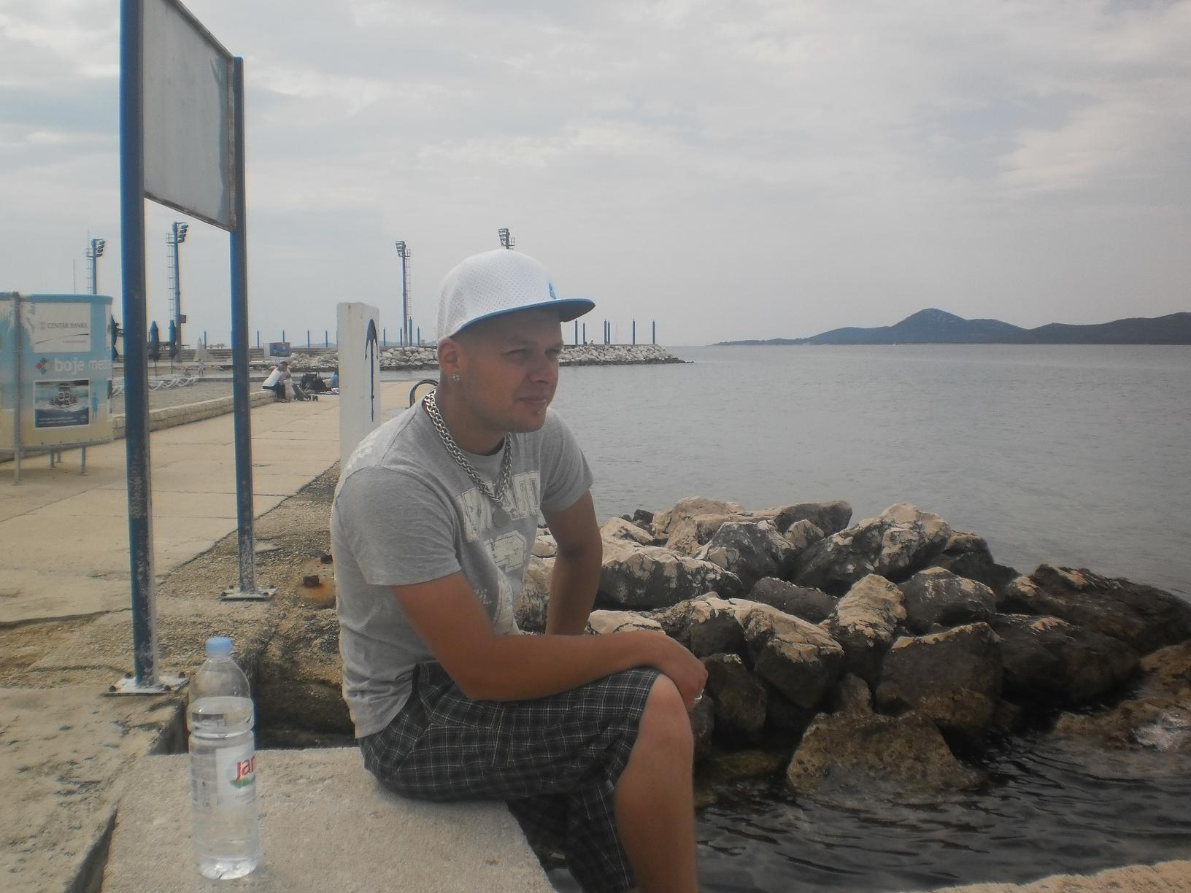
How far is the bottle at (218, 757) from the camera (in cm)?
150.8
